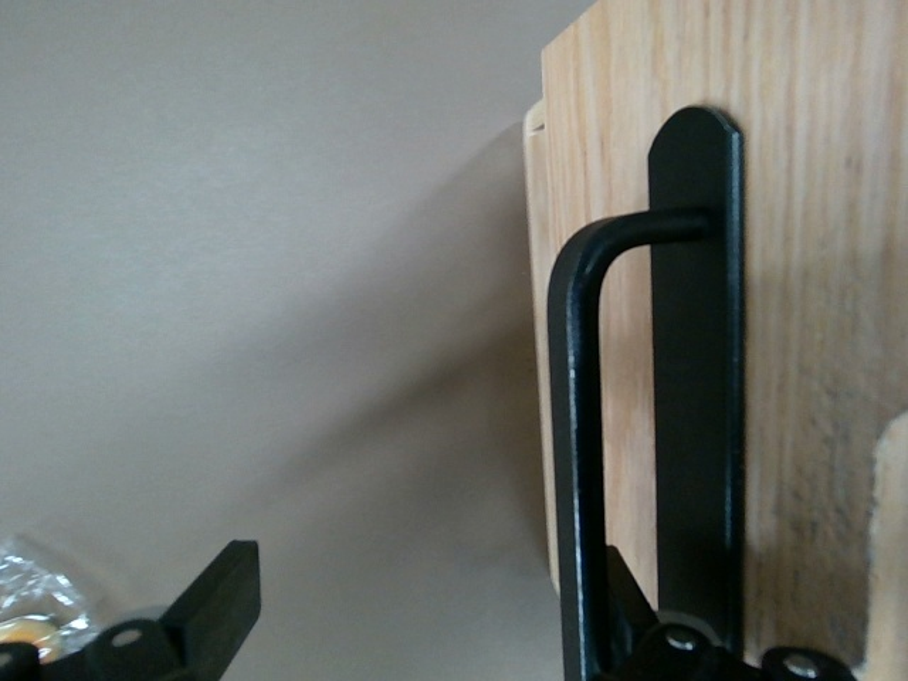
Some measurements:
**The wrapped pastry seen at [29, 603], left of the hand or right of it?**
left

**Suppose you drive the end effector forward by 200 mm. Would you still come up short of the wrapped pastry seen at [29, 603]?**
no

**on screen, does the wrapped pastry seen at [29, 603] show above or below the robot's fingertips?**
below

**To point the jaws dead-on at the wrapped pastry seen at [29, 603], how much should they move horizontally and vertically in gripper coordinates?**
252 mm to the left, 133 mm down

